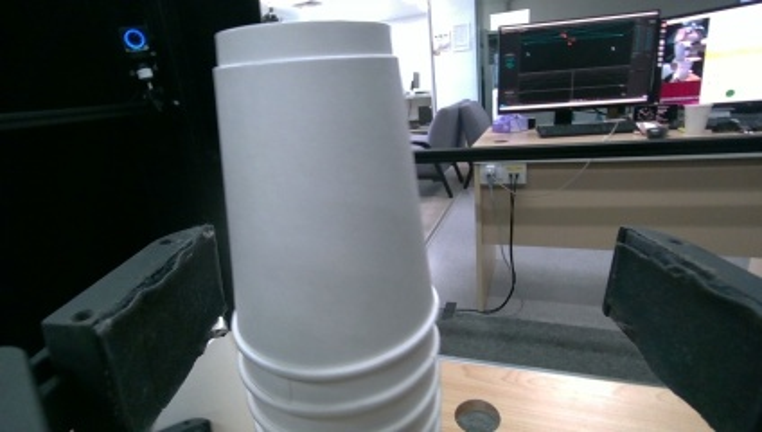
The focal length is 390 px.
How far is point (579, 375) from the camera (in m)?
1.352
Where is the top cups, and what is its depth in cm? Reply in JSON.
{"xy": [324, 224], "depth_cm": 12.4}
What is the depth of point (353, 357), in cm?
13.2
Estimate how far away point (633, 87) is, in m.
1.622
